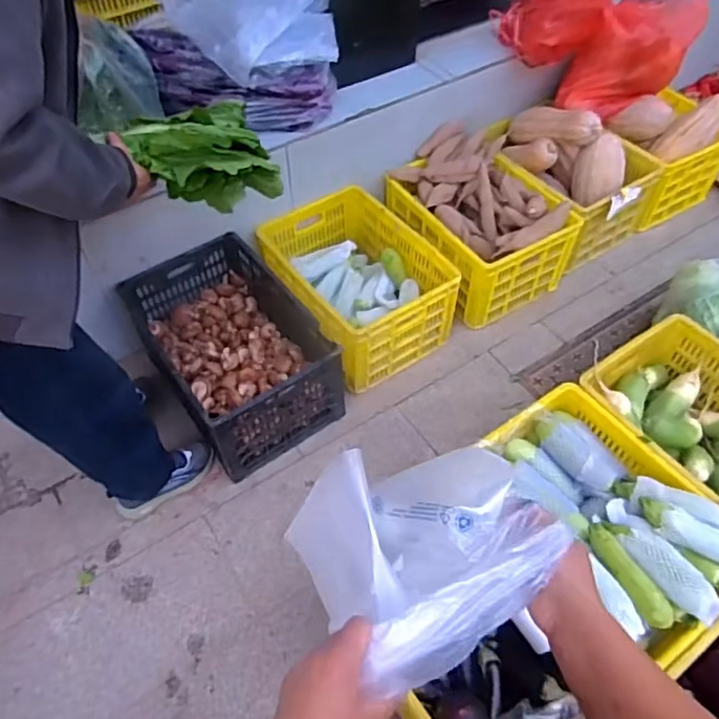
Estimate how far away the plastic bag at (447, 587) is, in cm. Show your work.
Opposite edges: (330, 628), (514, 470)
Real span ≈ 21.1 cm
Apparent span = √((514 − 330)² + (628 − 470)²) = 243 px
Focal length ≈ 590 px
Distance = focal length × real span ÷ apparent span = 590 × 21.1 ÷ 243 = 51.2 cm
